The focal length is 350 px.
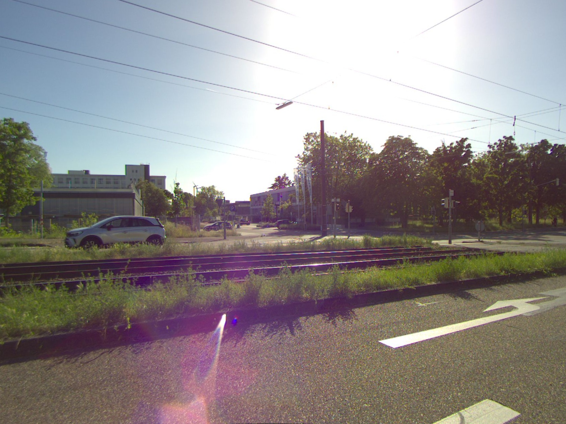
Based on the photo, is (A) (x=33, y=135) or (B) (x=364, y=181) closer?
(A) (x=33, y=135)

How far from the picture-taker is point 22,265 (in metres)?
9.04

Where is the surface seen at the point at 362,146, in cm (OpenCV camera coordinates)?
(1380, -1101, 6119)

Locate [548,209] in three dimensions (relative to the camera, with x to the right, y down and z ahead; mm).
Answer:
(48829, -427, 65826)

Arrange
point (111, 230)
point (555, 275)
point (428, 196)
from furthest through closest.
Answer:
point (428, 196) > point (111, 230) > point (555, 275)

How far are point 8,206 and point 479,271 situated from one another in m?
27.3

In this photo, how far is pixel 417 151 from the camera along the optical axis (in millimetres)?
49210

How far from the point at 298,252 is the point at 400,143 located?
39.9 m

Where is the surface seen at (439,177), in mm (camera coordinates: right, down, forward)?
(24895, -5260, 56498)

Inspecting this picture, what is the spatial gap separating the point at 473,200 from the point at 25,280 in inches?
2540

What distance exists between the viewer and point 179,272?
27.0ft

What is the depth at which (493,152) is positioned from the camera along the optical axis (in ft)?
177

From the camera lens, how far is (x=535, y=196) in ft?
197

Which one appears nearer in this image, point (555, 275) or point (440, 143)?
point (555, 275)

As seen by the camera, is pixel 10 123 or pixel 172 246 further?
pixel 10 123

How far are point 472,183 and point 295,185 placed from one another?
26231mm

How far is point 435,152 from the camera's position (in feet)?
153

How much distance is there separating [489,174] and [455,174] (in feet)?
22.2

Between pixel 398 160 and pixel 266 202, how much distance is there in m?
30.8

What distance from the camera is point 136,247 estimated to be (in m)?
11.9

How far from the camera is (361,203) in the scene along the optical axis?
165ft

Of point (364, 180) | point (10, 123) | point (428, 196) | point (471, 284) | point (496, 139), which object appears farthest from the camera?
point (496, 139)

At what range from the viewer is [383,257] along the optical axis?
1212 centimetres
